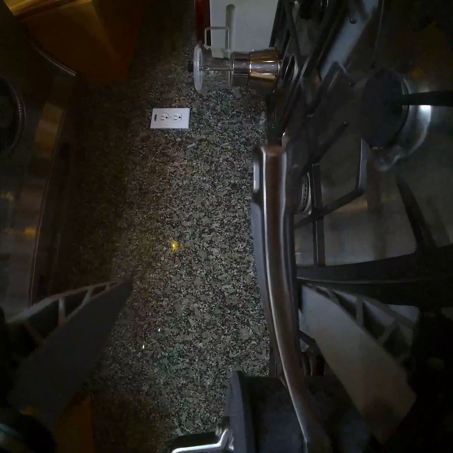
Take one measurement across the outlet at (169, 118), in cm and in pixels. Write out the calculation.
Physical size ≈ 11.1 cm
Edges: (151, 118), (188, 118)
Size in the image = 188 − 151 = 37 px
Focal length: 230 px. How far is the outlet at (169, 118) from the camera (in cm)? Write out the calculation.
Distance = focal length × physical size ÷ size in the image = 230 × 11.1 ÷ 37 = 69.0 cm
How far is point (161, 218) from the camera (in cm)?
60.0
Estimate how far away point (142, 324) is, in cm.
54.6
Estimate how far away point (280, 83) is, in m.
0.456
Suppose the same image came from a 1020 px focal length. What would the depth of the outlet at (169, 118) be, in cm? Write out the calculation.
Distance = focal length × physical size ÷ size in the image = 1020 × 11.1 ÷ 37 = 306.0 cm
